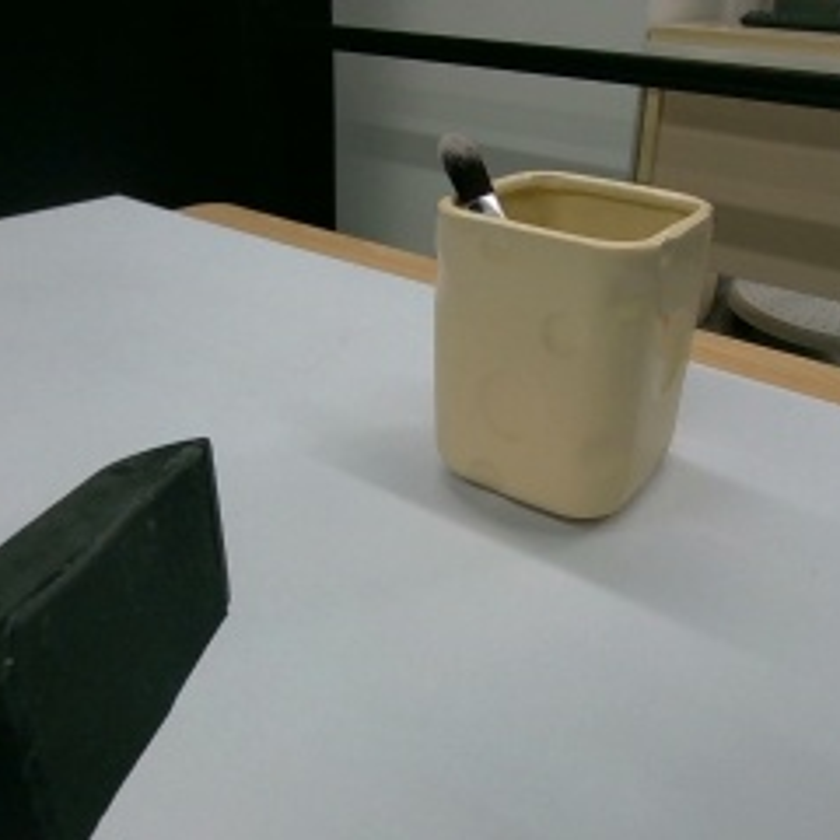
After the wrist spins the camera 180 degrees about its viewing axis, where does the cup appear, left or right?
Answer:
left
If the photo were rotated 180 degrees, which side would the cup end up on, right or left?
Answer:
left
